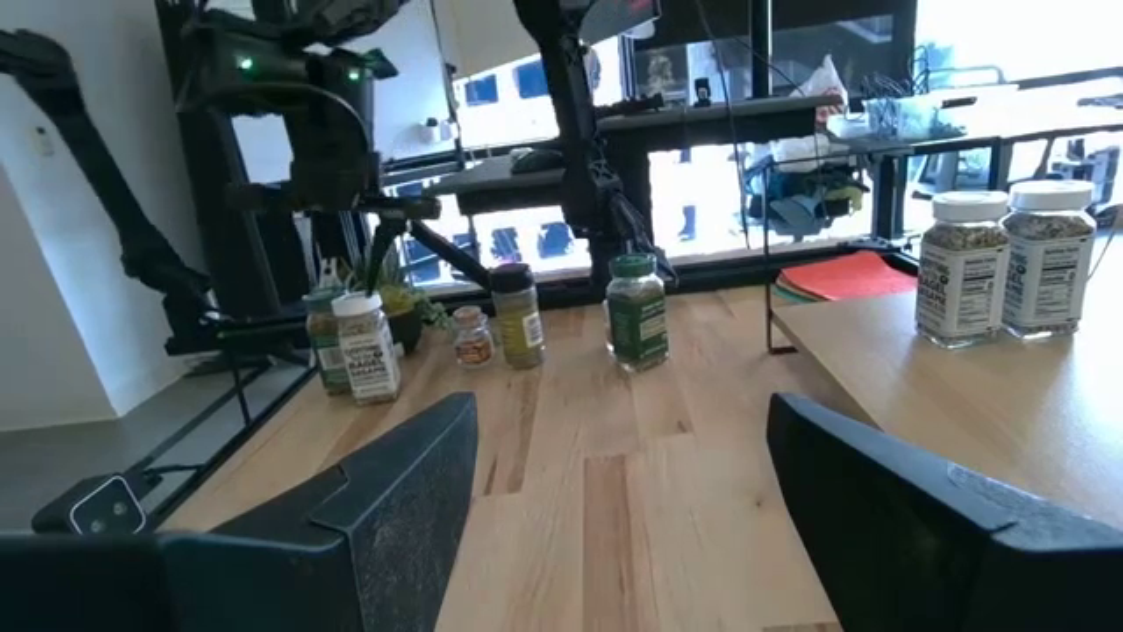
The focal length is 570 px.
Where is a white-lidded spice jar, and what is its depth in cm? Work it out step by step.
Pixel: (364, 325)
Edge pixels: (353, 294), (380, 401)
Apparent size = √((380 - 353)² + (401 - 294)²) = 110 px
Physical size ≈ 11.0 cm
Distance = focal length · physical size / apparent size = 570 · 11.0 / 110 = 57.0 cm
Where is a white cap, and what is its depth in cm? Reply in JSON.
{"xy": [960, 204], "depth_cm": 38.8}
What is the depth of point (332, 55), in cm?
47.2
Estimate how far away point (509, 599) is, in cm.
31.2
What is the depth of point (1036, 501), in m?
0.07
